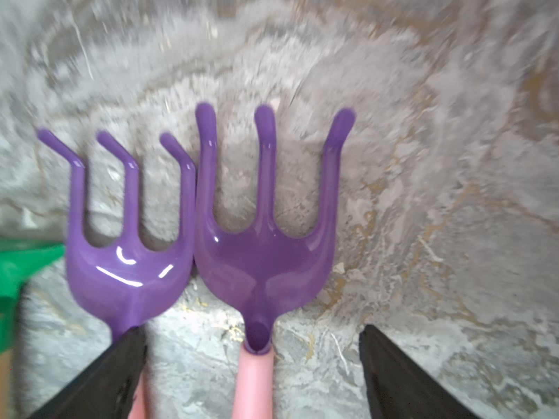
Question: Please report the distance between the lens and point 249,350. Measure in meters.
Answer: Point 249,350 sits about 0.115 m away.

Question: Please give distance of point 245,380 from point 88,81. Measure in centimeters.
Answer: It comes to 16.9 cm.

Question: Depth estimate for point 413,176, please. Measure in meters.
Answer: Estimated at 0.128 m.

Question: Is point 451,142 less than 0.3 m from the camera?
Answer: yes

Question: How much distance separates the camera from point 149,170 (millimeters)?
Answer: Estimated at 123 mm.

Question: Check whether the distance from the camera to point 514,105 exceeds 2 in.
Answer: yes

